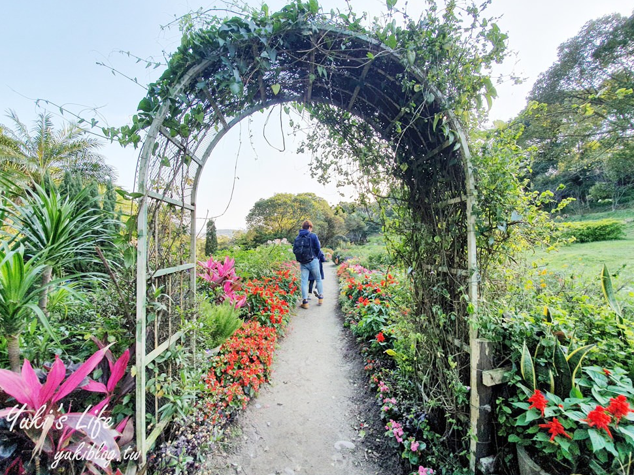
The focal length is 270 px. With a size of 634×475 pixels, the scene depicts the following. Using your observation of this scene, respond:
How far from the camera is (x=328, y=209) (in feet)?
66.0

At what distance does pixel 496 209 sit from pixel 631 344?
944 millimetres

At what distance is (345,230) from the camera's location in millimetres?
19268

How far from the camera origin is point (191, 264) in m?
2.29

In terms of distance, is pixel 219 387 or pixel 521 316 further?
pixel 219 387

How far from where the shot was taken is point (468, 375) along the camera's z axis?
5.89 ft

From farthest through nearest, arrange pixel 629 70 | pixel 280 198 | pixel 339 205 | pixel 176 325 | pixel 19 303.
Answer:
pixel 280 198 > pixel 629 70 > pixel 339 205 > pixel 176 325 > pixel 19 303

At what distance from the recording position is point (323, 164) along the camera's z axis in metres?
2.39

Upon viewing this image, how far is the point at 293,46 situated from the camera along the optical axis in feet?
5.61

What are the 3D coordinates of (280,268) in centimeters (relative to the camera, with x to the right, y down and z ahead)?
(-90, 77, 659)

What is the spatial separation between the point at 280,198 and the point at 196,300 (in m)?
16.1

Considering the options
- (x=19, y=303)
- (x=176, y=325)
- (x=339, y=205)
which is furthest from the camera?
(x=339, y=205)

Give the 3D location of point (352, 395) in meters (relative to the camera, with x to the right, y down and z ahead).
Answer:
(0.36, 1.62, 2.75)

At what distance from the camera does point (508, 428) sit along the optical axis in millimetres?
1554

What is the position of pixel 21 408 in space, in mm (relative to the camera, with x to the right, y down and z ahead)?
(-1368, 792, 1229)

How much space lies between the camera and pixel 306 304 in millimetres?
5566

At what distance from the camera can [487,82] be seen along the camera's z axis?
152cm

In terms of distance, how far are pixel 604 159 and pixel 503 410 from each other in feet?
38.2

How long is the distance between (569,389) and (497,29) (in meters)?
1.93

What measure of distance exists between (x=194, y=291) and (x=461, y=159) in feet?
7.49

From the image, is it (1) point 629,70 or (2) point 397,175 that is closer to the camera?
(2) point 397,175

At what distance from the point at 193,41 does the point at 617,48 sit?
1132cm

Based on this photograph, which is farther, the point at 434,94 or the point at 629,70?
the point at 629,70
